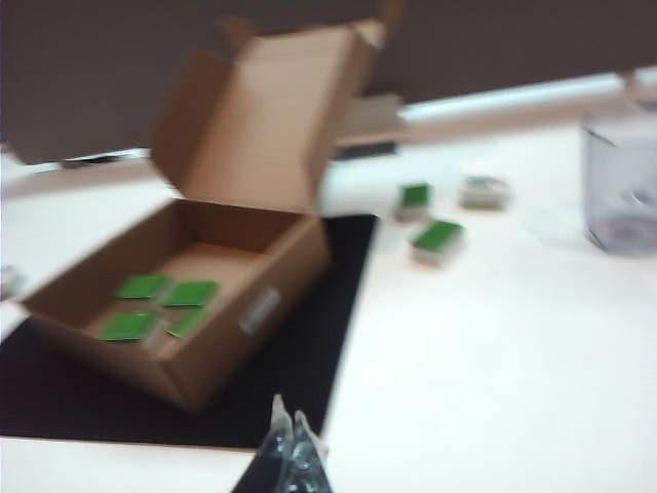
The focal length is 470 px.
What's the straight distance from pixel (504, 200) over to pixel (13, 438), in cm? A straight line from pixel (504, 200) to pixel (13, 438) would be 47.4 cm long.
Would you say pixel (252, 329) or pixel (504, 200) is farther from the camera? Of pixel (252, 329) and pixel (504, 200), the one farther from the camera is pixel (504, 200).
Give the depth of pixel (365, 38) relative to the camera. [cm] Along the camera's viewing axis, pixel (365, 38) is 43.1 cm out.
